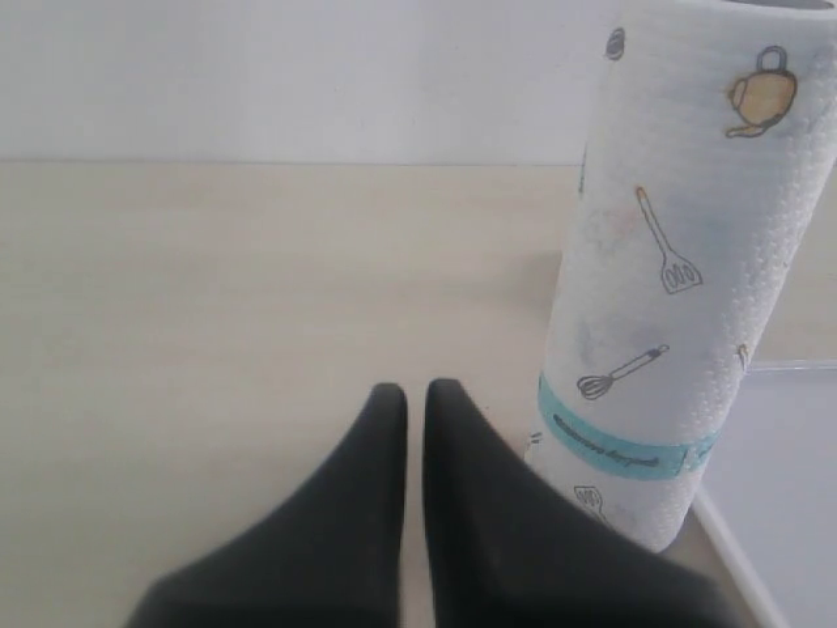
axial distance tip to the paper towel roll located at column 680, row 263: 10.2 centimetres.
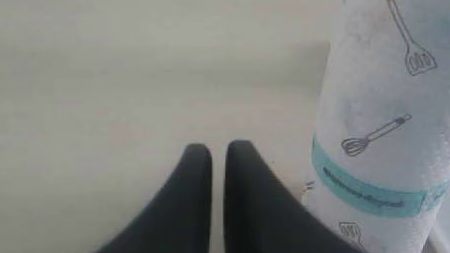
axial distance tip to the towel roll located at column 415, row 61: 10.2 centimetres.
